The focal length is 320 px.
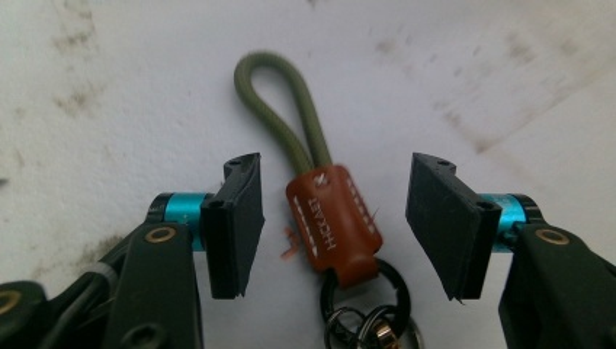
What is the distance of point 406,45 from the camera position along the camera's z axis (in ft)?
0.537

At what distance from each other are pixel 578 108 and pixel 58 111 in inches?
9.32

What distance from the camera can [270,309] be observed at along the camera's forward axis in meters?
0.101

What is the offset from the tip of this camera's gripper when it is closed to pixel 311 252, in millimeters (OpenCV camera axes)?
(-8, 18, -10)

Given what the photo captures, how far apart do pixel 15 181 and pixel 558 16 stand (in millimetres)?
282

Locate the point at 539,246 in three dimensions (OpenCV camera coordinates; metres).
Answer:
(0.045, 0.014, 0.061)

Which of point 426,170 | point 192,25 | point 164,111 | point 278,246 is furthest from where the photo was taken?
point 192,25

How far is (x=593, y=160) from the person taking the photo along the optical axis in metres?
0.139

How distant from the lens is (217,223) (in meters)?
0.070

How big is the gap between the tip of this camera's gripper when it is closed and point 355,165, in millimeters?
21

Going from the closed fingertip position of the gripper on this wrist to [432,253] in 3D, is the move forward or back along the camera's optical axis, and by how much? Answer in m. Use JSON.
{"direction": "back", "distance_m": 0.027}

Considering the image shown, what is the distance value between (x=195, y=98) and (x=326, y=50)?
0.068m

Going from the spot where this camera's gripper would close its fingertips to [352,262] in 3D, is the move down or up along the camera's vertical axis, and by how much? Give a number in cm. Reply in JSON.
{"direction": "down", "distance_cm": 2.0}

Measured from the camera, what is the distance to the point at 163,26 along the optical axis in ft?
0.514

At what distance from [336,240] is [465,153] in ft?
0.244

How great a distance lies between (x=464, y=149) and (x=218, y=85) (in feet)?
0.368

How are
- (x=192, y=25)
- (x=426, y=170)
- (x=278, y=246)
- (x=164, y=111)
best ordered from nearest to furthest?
(x=426, y=170) → (x=278, y=246) → (x=164, y=111) → (x=192, y=25)

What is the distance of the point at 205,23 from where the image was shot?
0.160 m

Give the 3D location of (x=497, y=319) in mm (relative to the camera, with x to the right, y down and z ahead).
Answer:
(63, 48, 103)

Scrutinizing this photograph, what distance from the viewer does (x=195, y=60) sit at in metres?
0.148

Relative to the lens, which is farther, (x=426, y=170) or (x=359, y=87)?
(x=359, y=87)

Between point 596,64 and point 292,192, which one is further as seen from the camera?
point 596,64

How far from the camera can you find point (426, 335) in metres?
0.101

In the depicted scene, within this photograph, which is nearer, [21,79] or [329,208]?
[329,208]

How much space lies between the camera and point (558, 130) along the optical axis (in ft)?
0.477

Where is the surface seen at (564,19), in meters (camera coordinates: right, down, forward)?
(0.152, -0.092, 0.186)

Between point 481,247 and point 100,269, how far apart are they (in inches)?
3.16
